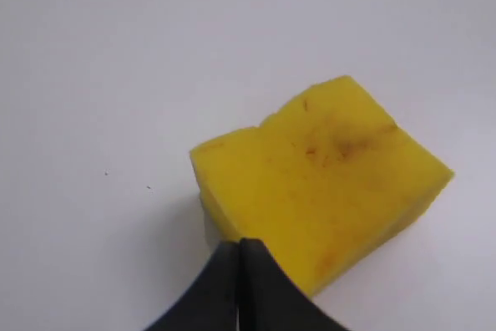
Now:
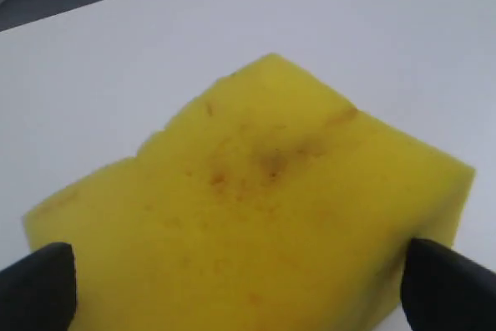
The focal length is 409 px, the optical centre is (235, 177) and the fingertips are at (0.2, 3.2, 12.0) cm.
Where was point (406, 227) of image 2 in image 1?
[414, 198]
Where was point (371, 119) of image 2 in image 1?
[404, 133]
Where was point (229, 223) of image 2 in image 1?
[318, 178]
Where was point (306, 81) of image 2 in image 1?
[368, 101]
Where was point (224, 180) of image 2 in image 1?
[314, 152]
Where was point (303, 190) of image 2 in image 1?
[362, 167]
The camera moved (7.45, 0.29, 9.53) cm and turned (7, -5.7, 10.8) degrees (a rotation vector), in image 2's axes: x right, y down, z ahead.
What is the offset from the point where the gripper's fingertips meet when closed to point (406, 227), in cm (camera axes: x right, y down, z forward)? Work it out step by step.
In image 1: (414, 198)
Lens distortion: small
Corrected for the turn = (414, 198) rotated by (-7, 5.7, -10.8) degrees = (472, 211)
Disparity in x = 472 − 406 = 66 px
Pixels from centre = 472 − 235 = 237 px
Depth = (focal length × move right − pixels from centre × move ahead) / disparity = (409 × 7.45 − 237 × 9.53) / 66 = (3047.05 − 2258.61) / 66 = 788.44 / 66 = 11.9 cm
Right of the camera = (x − centre x) × depth / focal length = (406 − 235) × 11.9 / 409 = 5.0 cm
Down from the camera = (y − centre y) × depth / focal length = (227 − 177) × 11.9 / 409 = 1.5 cm
Offset = (right, down, depth) − fingertips = (5.0, 1.5, 11.9) − (0.2, 3.2, 12.0) = (4.8, -1.7, -0.1) cm
Between the fingers? maybe
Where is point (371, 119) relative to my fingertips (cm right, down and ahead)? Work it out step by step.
In image 1: (404, 133)
Lens distortion: small
Corrected for the turn = (404, 133) rotated by (-7, 5.7, -10.8) degrees = (444, 146)
Disparity in x = 444 − 371 = 73 px
Pixels from centre = 444 − 235 = 209 px
Depth = (focal length × move right − pixels from centre × move ahead) / disparity = (409 × 7.45 − 209 × 9.53) / 73 = (3047.05 − 1991.77) / 73 = 1055.28 / 73 = 14.5 cm
Right of the camera = (x − centre x) × depth / focal length = (371 − 235) × 14.5 / 409 = 4.8 cm
Down from the camera = (y − centre y) × depth / focal length = (119 − 177) × 14.5 / 409 = -2.1 cm
Offset = (right, down, depth) − fingertips = (4.8, -2.1, 14.5) − (0.2, 3.2, 12.0) = (4.6, -5.3, 2.5) cm
Between the fingers? no
